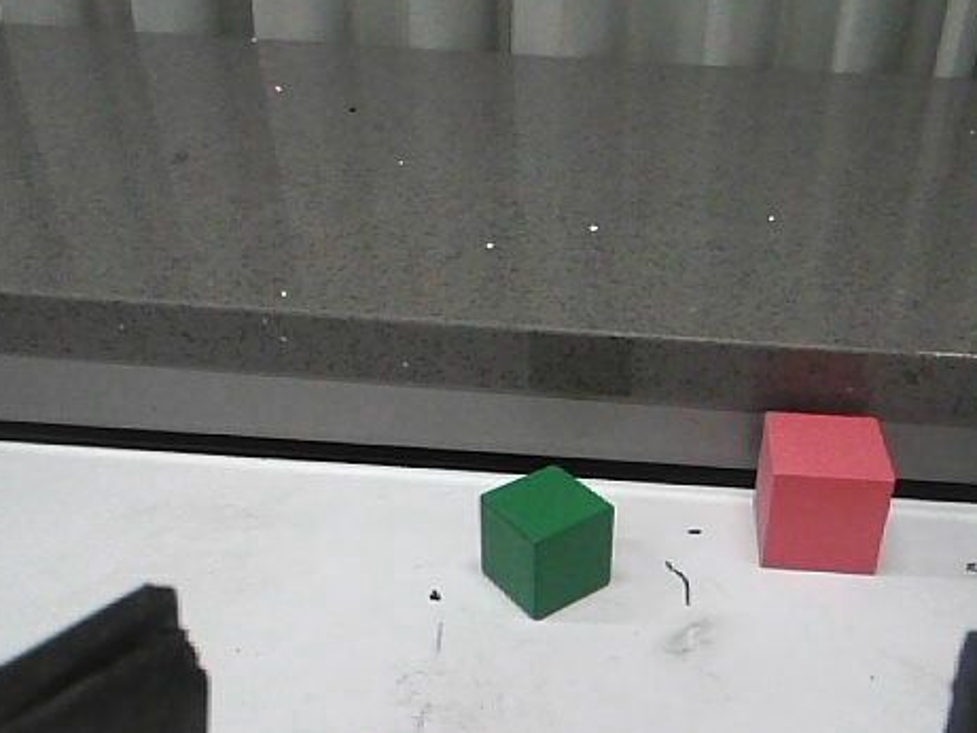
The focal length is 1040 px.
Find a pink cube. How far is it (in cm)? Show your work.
Position in the image: (825, 473)
Opposite edges: (818, 568), (829, 416)
Size in the image = √((829 - 818)² + (568 - 416)²) = 152 px
Physical size ≈ 8.0 cm
Distance = focal length × physical size / size in the image = 1040 × 8.0 / 152 = 54.7 cm
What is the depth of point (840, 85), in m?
1.02
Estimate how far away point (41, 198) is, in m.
0.69
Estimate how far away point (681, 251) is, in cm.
65.2
